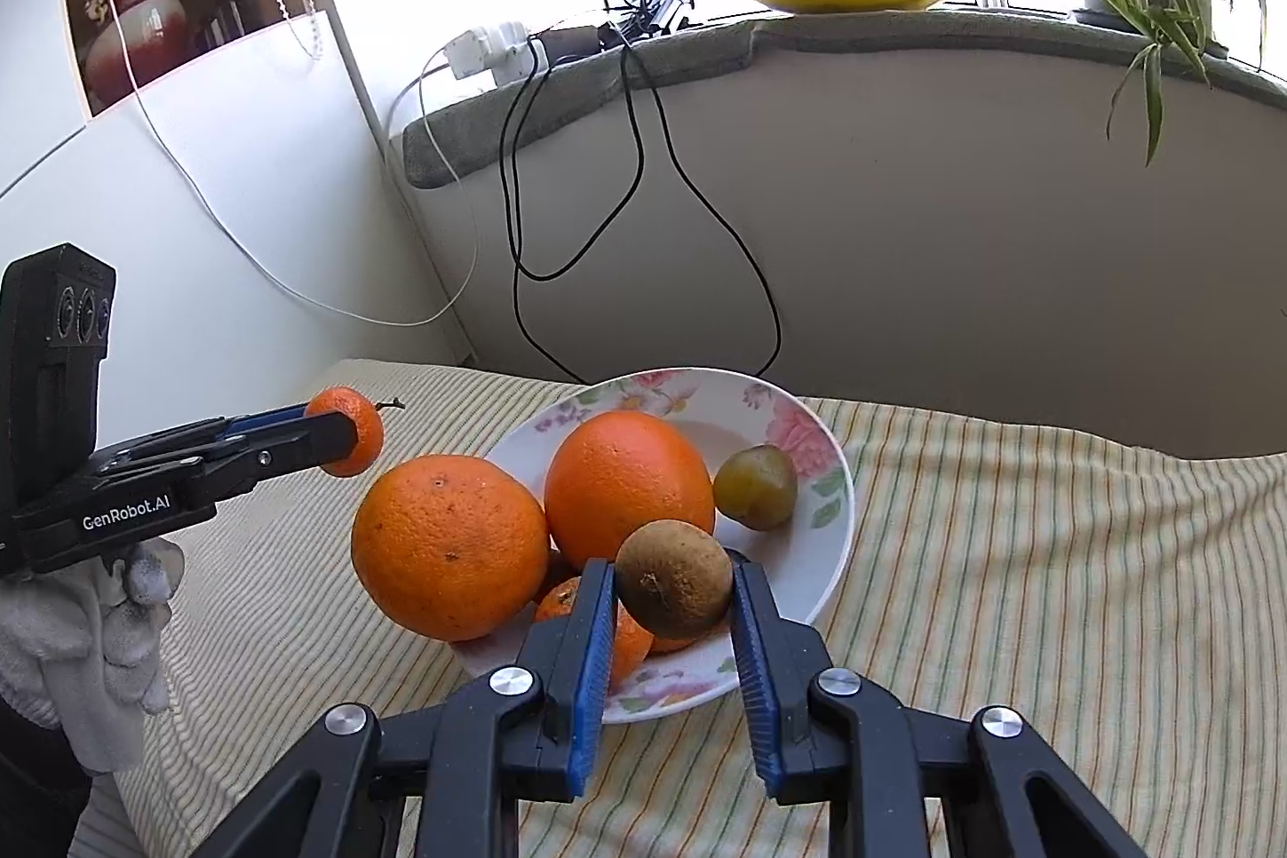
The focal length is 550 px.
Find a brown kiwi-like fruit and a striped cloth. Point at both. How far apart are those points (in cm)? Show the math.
Brown kiwi-like fruit: pixel (671, 569), depth ≈ 10.8 cm
Striped cloth: pixel (1105, 630), depth ≈ 14.4 cm
Gap in the image plane ≈ 16.6 cm
Depth gap = 14.4 - 10.8 = 3.6 cm
Distance = √(gap in the image plane² + depth gap²) = √(16.6² + 3.6²) = 17.0 cm
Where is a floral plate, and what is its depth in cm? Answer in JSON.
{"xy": [730, 413], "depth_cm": 25.0}
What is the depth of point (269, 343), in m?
0.444
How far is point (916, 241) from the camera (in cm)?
35.7
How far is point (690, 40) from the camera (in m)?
0.320
